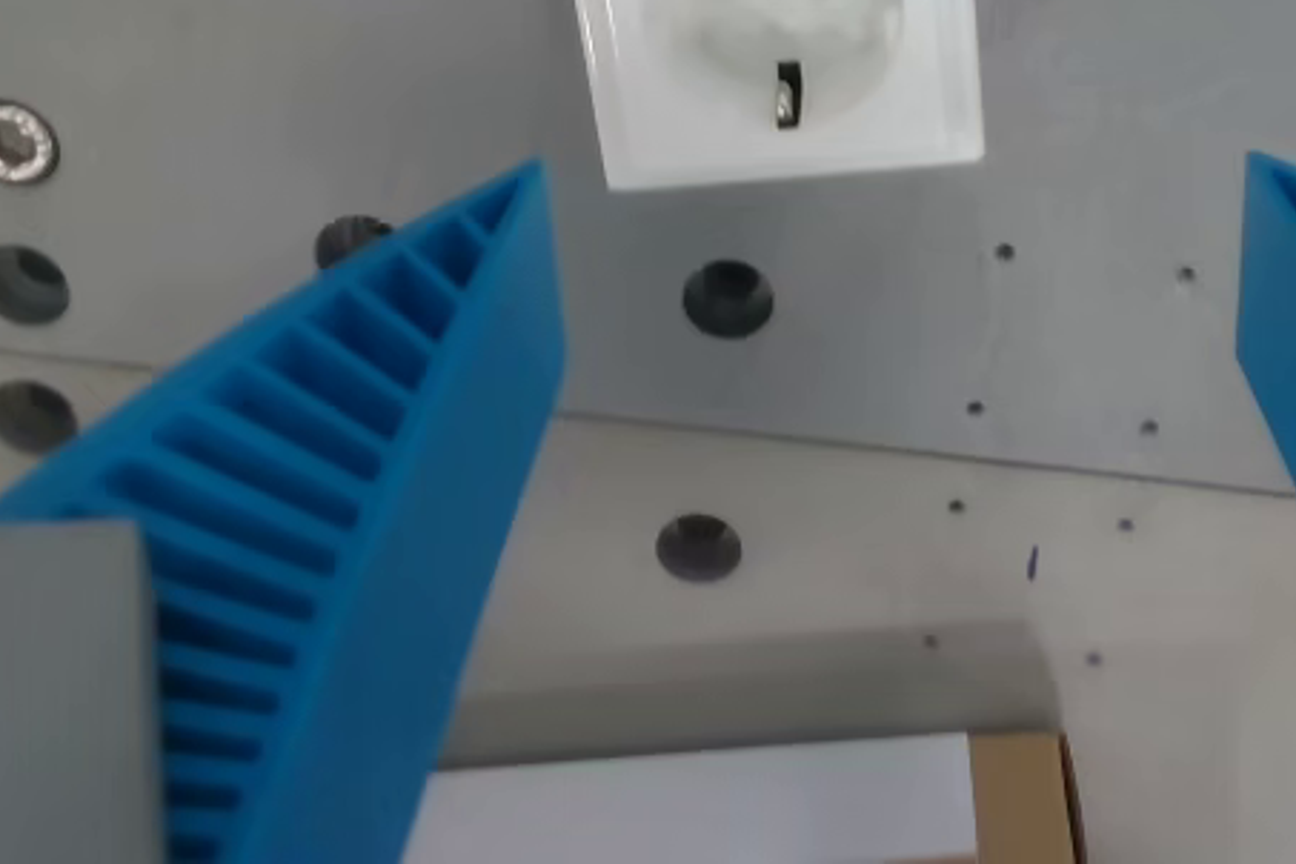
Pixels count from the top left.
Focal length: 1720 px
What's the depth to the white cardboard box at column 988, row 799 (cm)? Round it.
about 36 cm
